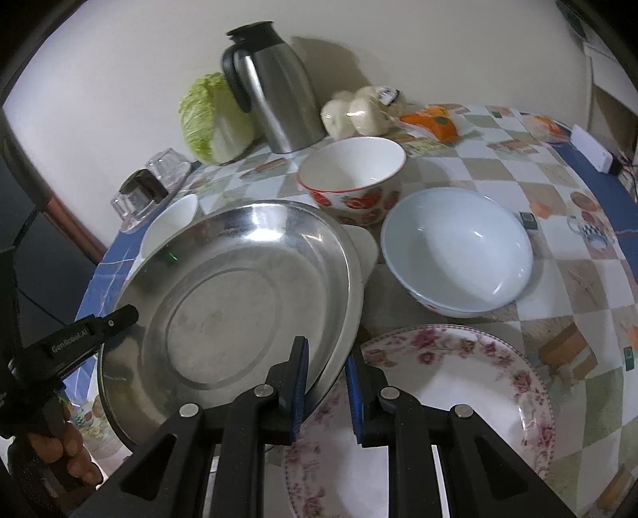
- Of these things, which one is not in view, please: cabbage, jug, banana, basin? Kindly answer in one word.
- Banana
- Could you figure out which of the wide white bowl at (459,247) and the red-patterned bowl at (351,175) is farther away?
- Of the wide white bowl at (459,247) and the red-patterned bowl at (351,175), the one sitting further away is the red-patterned bowl.
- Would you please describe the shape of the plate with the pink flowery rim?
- The plate is round.
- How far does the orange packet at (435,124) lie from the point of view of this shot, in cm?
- The orange packet at (435,124) has a depth from the camera of 28.4 cm.
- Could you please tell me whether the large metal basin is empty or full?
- The large metal basin is empty.
